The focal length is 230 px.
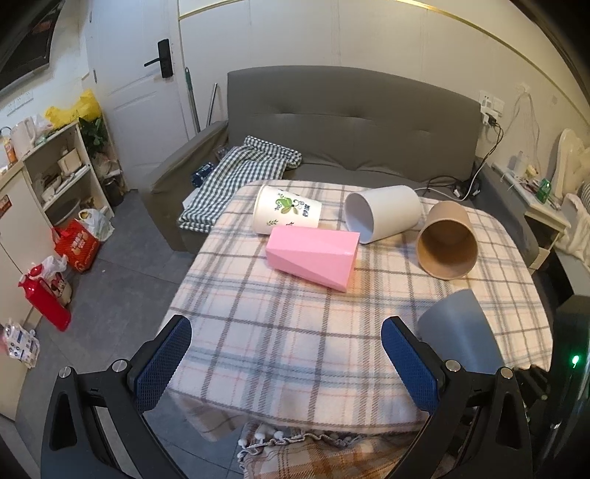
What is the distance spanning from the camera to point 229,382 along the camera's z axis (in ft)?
0.595

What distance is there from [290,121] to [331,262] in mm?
841

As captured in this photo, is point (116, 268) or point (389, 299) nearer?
point (389, 299)

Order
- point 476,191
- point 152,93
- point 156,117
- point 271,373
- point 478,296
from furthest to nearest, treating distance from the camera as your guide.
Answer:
point 156,117
point 152,93
point 476,191
point 478,296
point 271,373

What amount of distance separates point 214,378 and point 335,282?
0.151 metres

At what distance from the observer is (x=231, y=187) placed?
29.24 inches

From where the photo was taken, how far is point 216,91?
88.5 cm

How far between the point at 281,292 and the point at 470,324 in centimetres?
19.9

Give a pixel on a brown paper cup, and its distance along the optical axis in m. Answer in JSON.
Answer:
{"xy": [448, 241], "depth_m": 0.286}

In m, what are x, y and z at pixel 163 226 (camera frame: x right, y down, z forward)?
(-0.451, -0.097, 0.742)

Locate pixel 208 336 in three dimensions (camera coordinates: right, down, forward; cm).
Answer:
(-8.1, 8.7, 21.5)

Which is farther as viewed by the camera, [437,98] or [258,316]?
[437,98]

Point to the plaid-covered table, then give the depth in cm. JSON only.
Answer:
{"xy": [295, 332], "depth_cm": 21.8}

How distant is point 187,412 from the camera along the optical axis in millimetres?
188

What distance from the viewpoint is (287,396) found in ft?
0.566

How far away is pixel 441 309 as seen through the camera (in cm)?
15.3

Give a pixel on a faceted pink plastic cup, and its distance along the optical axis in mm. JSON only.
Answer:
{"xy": [313, 256], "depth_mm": 225}

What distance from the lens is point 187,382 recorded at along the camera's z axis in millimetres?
178

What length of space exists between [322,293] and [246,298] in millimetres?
85

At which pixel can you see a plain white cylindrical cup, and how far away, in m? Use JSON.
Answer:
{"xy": [384, 212], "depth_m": 0.262}

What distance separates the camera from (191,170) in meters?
0.798

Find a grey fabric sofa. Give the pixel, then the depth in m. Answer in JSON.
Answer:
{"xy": [350, 122], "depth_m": 0.781}
